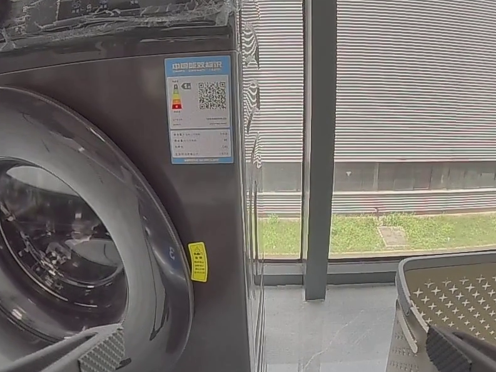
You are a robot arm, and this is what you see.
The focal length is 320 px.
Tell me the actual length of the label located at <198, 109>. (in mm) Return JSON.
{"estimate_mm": 110}

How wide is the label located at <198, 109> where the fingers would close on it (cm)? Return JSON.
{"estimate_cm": 6.5}

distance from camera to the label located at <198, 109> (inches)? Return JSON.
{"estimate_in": 12.5}

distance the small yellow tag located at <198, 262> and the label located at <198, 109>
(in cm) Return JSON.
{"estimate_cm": 17.7}

